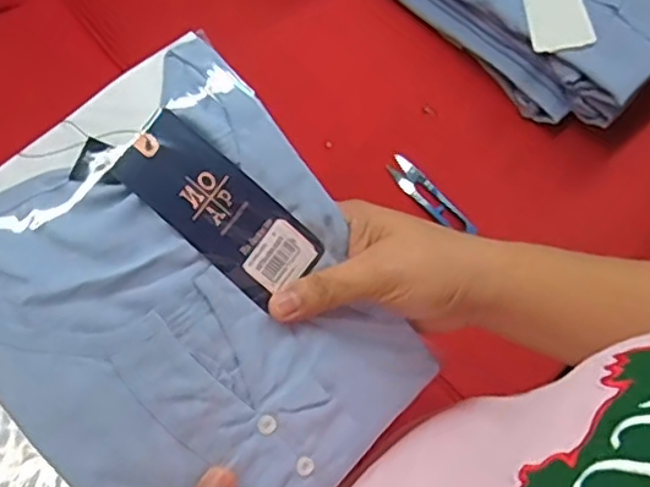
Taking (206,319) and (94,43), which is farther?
(94,43)

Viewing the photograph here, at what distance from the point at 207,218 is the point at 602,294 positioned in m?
0.225

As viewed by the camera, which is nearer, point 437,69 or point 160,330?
point 160,330

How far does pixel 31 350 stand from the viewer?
1.131 feet

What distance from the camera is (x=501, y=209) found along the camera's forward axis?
694mm

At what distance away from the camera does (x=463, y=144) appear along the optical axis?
0.704 m

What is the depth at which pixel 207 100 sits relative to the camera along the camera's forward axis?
1.244ft

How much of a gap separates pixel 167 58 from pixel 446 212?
0.354m

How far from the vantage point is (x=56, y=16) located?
685mm

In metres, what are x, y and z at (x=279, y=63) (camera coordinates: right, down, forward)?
(-0.046, -0.178, 0.705)

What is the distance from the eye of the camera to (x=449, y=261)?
39.5 centimetres

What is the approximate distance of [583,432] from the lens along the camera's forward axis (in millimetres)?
268

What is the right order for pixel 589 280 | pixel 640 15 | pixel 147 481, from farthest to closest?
pixel 640 15 → pixel 589 280 → pixel 147 481

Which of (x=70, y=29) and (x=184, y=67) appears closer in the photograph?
(x=184, y=67)

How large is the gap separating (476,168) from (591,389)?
0.429 m

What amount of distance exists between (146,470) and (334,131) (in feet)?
1.363

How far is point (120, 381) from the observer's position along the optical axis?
352mm

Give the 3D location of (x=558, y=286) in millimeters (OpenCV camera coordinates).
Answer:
(131, 25, 409)

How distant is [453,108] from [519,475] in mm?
488

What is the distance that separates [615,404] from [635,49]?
0.487 metres

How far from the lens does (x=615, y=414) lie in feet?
0.874

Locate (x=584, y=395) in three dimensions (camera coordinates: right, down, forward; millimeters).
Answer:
(104, 62, 292)

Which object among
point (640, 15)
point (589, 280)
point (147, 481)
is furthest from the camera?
point (640, 15)
